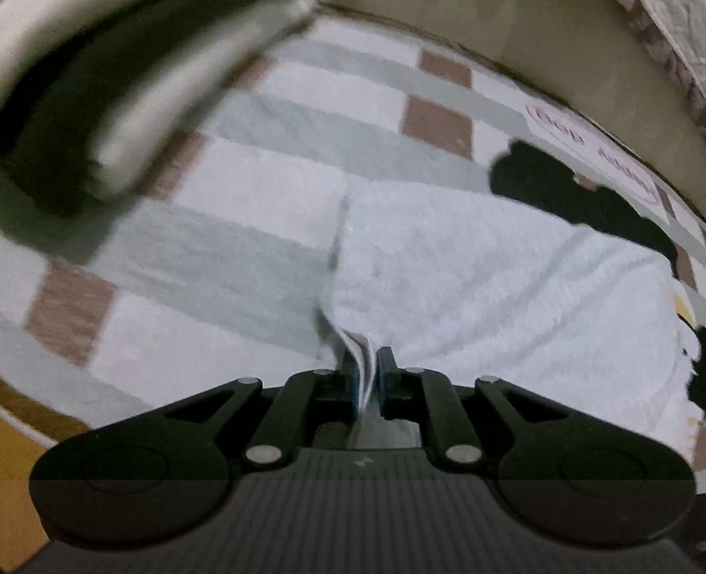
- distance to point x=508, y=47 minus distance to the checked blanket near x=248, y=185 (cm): 14
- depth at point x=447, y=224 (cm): 19
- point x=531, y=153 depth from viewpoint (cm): 30
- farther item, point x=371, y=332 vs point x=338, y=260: point x=338, y=260
